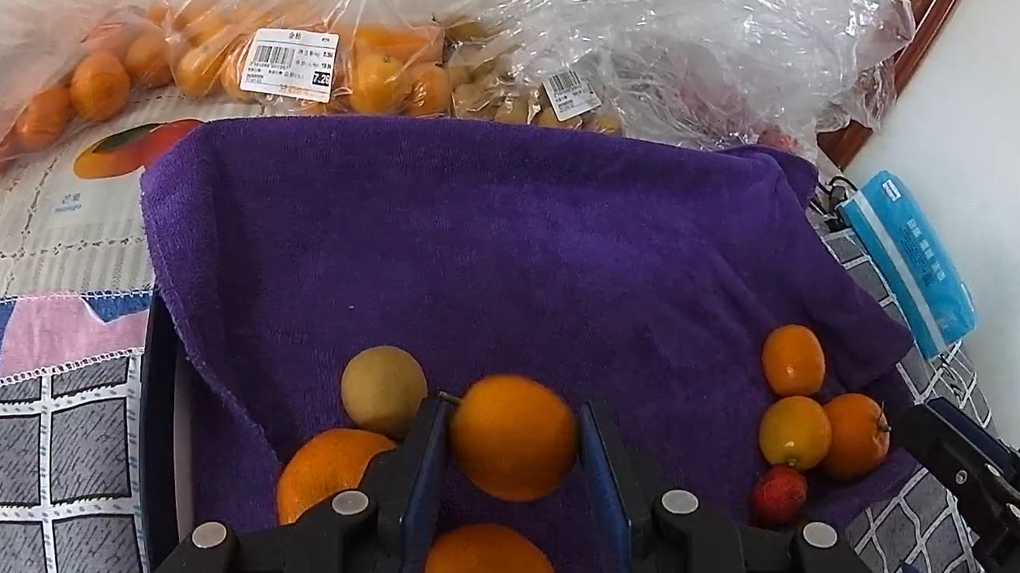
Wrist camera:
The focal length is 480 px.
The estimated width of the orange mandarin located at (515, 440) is 3.0 centimetres.
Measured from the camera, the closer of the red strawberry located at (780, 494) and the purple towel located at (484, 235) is the red strawberry.
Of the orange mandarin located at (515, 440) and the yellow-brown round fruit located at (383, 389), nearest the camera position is the orange mandarin.
